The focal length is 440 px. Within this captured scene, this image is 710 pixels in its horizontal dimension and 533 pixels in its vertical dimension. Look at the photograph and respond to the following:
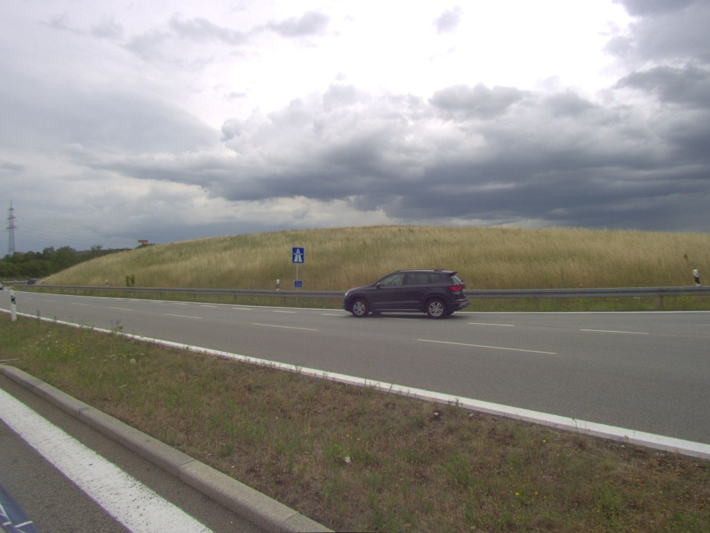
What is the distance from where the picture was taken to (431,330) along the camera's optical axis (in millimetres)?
11251

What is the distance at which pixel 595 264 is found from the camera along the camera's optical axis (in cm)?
2367

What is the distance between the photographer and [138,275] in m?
43.9

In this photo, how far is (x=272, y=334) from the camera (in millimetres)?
10714

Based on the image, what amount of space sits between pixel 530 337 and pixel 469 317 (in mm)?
3928

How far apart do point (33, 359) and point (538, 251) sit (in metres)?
27.1

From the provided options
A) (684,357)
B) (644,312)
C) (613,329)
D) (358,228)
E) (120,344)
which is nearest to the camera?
(684,357)

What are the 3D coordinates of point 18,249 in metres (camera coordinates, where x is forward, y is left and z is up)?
(14.98, 11.71, 0.56)

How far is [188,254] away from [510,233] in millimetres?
36270

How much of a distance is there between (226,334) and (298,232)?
156ft

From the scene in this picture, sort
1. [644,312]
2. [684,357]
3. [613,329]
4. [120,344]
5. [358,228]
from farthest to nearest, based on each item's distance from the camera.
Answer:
[358,228]
[644,312]
[613,329]
[120,344]
[684,357]

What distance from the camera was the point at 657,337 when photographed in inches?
368

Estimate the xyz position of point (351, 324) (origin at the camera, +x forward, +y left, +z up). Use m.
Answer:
(13.38, 0.12, -1.68)

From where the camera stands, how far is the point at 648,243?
2874 centimetres

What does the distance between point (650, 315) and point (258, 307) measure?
16189 mm

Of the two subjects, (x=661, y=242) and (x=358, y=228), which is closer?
(x=661, y=242)

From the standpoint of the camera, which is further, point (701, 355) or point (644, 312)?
point (644, 312)

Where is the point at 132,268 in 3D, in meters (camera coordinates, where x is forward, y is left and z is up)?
(50.13, 25.72, -0.20)

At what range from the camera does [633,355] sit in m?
7.40

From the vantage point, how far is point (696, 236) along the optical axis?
28472mm

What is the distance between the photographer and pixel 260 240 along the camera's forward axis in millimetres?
53998

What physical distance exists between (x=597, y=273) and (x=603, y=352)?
613 inches

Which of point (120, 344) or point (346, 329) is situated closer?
point (120, 344)
